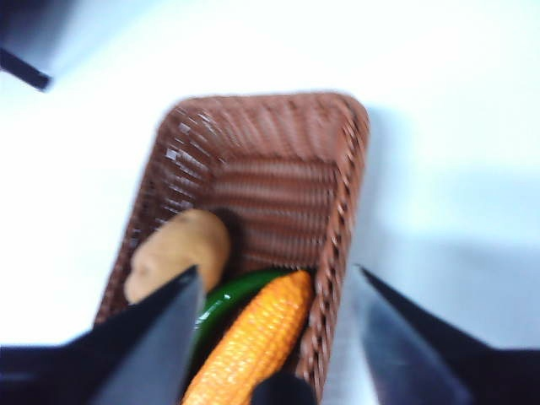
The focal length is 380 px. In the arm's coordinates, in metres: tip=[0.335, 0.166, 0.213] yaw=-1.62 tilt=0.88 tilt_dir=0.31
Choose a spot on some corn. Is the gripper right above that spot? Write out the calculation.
Corn: at (229, 383)
Spot straight below the gripper: (374, 342)
Error right in the picture ≈ 0.005 m (as if seen from straight overhead; perspective puts the point's pixel left of the landing spot)
Error up in the picture ≈ -0.026 m
Picture right, in the arm's axes = (cos(yaw), sin(yaw)) = (cos(-1.62), sin(-1.62)) = (-0.049, -0.999)
Picture up, in the arm's axes = (-sin(yaw), cos(yaw)) = (0.999, -0.049)
Move = error right × picture right + error up × picture up = 0.005 × (-0.049, -0.999) + (-0.026) × (0.999, -0.049) = (-0.026, -0.004) m
Target = tip + move = (0.335, 0.166) + (-0.026, -0.004) = (0.309, 0.162) m
Length of the move = √((-0.026)² + (-0.004)²) = 0.026 m
Lined up (within 0.02 m)? 0.026 ≥ 0.02, so no
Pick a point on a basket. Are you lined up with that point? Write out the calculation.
Basket: at (272, 162)
Spot straight below the gripper: (374, 342)
Error right in the picture ≈ -0.073 m
Error up in the picture ≈ 0.157 m
Picture right, in the arm's axes = (cos(yaw), sin(yaw)) = (cos(-1.62), sin(-1.62)) = (-0.049, -0.999)
Picture up, in the arm's axes = (-sin(yaw), cos(yaw)) = (0.999, -0.049)
Move = error right × picture right + error up × picture up = -0.073 × (-0.049, -0.999) + 0.157 × (0.999, -0.049) = (0.160, 0.065) m
Target = tip + move = (0.335, 0.166) + (0.160, 0.065) = (0.495, 0.231) m
Length of the move = √(0.160² + 0.065²) = 0.173 m
Lined up (within 0.02 m)? 0.173 ≥ 0.02, so no
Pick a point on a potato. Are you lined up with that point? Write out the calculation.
Potato: at (194, 238)
Spot straight below the gripper: (374, 342)
Error right in the picture ≈ -0.117 m
Error up in the picture ≈ 0.071 m
Picture right, in the arm's axes = (cos(yaw), sin(yaw)) = (cos(-1.62), sin(-1.62)) = (-0.049, -0.999)
Picture up, in the arm's axes = (-sin(yaw), cos(yaw)) = (0.999, -0.049)
Move = error right × picture right + error up × picture up = -0.117 × (-0.049, -0.999) + 0.071 × (0.999, -0.049) = (0.077, 0.113) m
Target = tip + move = (0.335, 0.166) + (0.077, 0.113) = (0.412, 0.279) m
Length of the move = √(0.077² + 0.113²) = 0.137 m
Lined up (within 0.02 m)? 0.137 ≥ 0.02, so no
